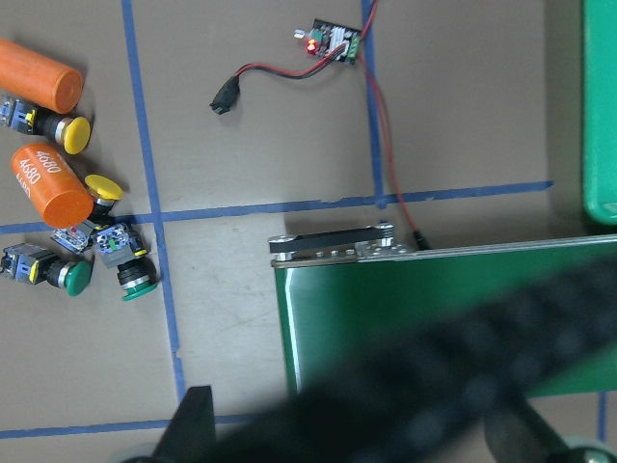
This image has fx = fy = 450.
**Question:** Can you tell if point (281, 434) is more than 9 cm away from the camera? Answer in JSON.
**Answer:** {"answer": true}

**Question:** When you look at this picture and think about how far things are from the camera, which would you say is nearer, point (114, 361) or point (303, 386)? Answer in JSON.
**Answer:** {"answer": "point (303, 386)"}

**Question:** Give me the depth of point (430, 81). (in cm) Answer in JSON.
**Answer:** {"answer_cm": 45.9}

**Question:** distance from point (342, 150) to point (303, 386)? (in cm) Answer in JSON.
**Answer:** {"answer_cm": 24.0}

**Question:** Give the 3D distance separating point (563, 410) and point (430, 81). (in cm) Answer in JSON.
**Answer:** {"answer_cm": 40.1}

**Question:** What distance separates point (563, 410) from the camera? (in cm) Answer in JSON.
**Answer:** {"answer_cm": 51.4}

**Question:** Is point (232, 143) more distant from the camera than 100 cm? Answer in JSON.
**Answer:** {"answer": false}

